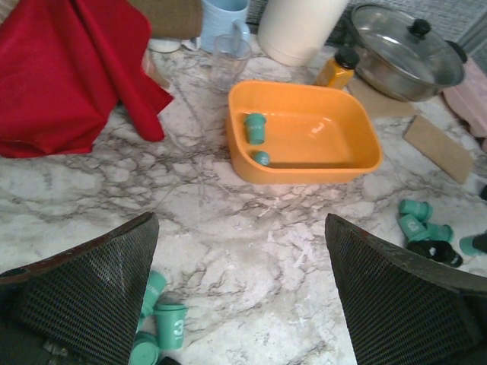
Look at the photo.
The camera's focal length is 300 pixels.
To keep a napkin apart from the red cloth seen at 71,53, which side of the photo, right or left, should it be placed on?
Right

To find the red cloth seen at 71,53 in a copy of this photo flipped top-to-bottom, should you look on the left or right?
Left

